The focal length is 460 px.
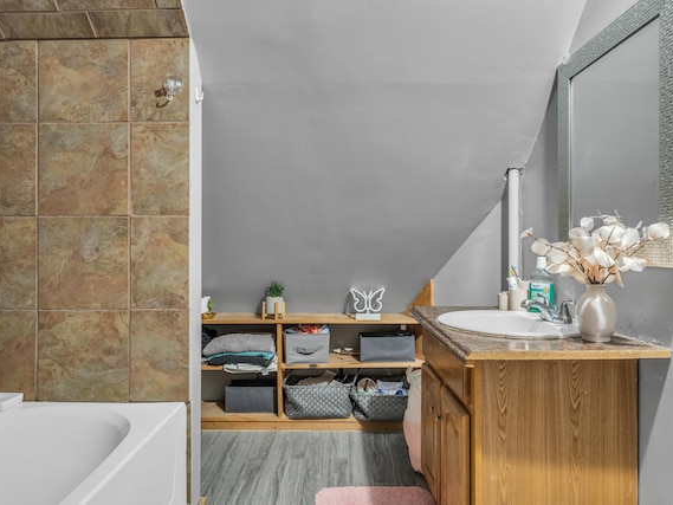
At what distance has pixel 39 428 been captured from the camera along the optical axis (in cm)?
163

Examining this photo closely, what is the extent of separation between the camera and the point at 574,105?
5.77 ft

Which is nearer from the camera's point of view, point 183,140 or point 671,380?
point 671,380

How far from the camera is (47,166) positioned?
1786 millimetres

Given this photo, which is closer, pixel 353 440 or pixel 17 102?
pixel 17 102

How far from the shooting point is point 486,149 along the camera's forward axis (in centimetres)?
222

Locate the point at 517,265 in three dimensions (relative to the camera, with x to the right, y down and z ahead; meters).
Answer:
(0.93, 0.07, 2.35)

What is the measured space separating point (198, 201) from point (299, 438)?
5.16 ft

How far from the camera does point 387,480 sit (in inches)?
86.6

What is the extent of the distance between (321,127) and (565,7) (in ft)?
3.58

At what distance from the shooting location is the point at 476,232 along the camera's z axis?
2.88 metres

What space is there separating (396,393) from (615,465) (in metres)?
1.60

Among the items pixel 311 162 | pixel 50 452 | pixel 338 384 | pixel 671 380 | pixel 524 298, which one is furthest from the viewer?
pixel 338 384

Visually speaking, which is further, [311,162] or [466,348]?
[311,162]

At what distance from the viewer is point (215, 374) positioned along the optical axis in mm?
3151

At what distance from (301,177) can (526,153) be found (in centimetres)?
112

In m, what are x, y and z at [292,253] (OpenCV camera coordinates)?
(-0.26, 0.01, 2.73)

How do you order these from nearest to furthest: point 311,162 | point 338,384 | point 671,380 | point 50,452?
1. point 671,380
2. point 50,452
3. point 311,162
4. point 338,384

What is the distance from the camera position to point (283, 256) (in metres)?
2.75

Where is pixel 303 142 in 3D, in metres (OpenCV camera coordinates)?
(-0.16, -0.53, 2.21)

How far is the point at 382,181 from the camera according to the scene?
2362 mm

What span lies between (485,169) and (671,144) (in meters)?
1.10

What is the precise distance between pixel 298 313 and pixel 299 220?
0.81 metres
